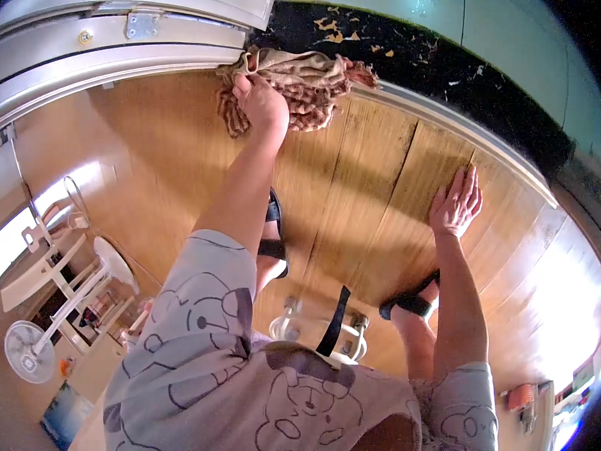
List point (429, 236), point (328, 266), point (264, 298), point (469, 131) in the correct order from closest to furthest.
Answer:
point (469, 131) < point (429, 236) < point (328, 266) < point (264, 298)

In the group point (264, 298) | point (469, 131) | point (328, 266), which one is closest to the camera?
point (469, 131)

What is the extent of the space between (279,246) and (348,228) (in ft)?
0.540

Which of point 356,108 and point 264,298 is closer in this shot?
point 356,108

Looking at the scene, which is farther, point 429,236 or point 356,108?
point 429,236

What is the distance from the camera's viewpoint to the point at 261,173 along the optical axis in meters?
0.317

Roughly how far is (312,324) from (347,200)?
51.9 cm

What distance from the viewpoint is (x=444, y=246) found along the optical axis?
385mm

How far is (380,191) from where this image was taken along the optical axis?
1.459 feet

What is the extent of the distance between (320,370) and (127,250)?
3.886ft

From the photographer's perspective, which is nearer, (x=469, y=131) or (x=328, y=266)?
(x=469, y=131)

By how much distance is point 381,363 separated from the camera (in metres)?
0.851

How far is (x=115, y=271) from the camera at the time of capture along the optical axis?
111.3 centimetres

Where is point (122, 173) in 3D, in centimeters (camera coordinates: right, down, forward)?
(-64.4, -20.2, 65.3)

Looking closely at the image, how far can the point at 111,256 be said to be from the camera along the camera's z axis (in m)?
1.050

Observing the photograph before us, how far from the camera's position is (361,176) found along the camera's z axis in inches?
17.41

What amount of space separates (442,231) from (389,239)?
0.132 metres

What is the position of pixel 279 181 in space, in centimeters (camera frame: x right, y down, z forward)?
(-4.6, -9.6, 50.0)

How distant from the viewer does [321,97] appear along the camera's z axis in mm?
362

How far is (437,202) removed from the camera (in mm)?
405

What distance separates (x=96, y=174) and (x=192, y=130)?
2.367 ft

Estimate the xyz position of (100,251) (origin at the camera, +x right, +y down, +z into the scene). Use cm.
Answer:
(-126.6, 15.1, 106.4)

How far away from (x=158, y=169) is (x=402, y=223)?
0.673m
